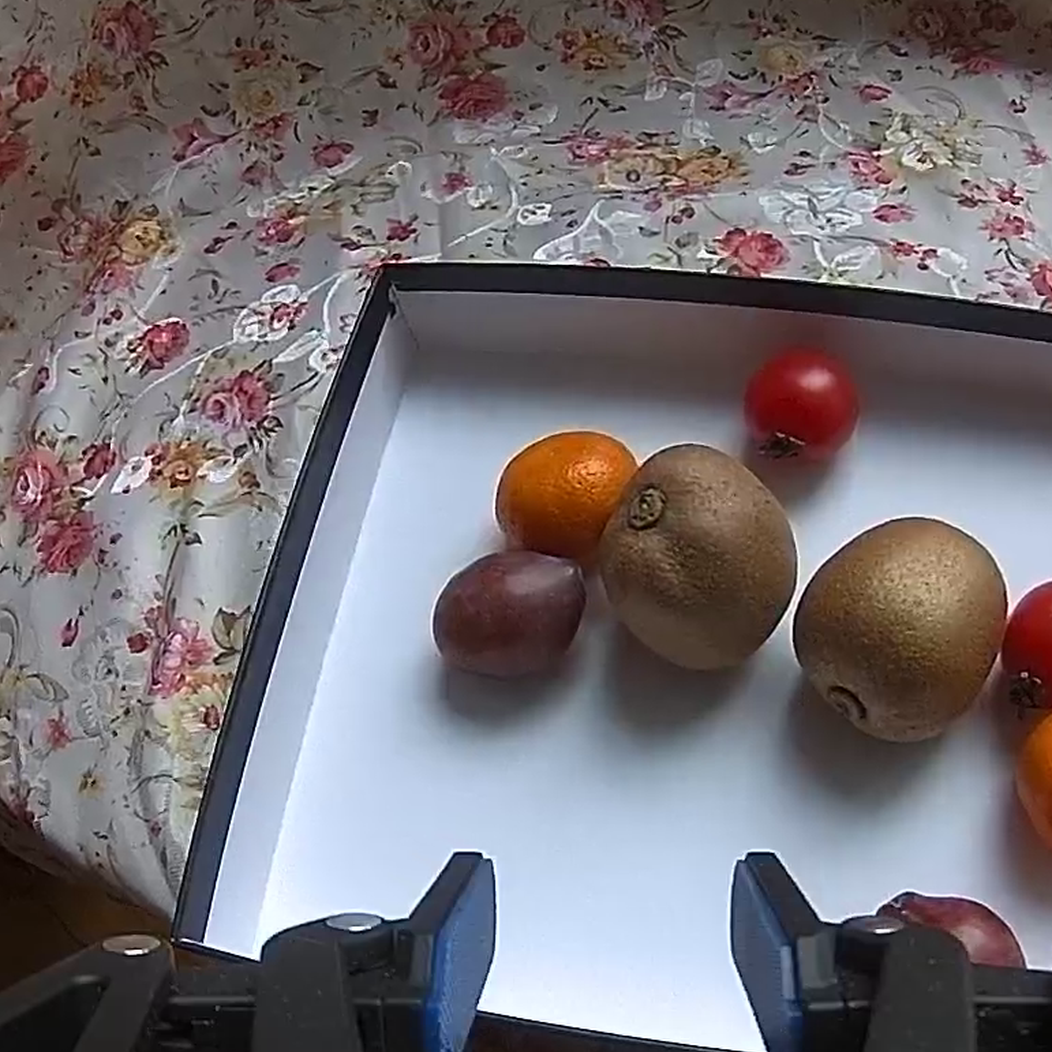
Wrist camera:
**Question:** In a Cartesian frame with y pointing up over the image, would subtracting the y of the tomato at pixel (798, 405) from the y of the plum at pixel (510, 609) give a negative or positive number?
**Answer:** Negative

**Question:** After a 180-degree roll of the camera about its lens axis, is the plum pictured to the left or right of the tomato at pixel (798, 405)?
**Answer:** Right

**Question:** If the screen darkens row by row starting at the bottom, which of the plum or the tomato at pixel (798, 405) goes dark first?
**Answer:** The plum

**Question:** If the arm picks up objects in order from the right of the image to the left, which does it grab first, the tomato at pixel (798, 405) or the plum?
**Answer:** The tomato

